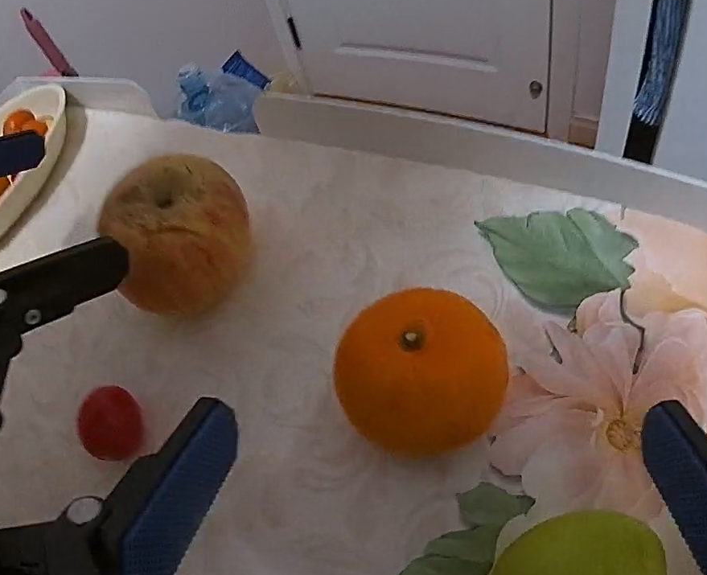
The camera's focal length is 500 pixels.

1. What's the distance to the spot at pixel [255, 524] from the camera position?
16.3 cm
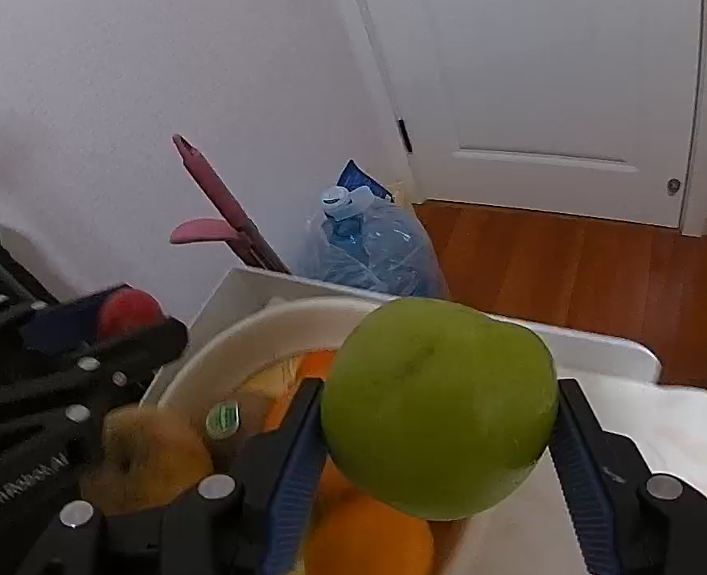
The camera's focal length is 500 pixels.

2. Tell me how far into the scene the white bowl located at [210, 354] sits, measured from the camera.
27.3 cm
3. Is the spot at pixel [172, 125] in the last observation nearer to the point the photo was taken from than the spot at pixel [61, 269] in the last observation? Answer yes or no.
no
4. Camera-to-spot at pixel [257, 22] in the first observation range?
123.3 cm
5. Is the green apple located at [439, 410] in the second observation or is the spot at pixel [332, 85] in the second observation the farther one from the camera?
the spot at pixel [332, 85] in the second observation
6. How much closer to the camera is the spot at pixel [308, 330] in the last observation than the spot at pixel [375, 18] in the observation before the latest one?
85.5 cm
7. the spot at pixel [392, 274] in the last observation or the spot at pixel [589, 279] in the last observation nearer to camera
the spot at pixel [392, 274] in the last observation
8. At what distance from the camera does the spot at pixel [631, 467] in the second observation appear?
7.4 cm
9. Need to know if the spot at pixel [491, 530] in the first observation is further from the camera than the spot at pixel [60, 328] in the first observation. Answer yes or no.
no
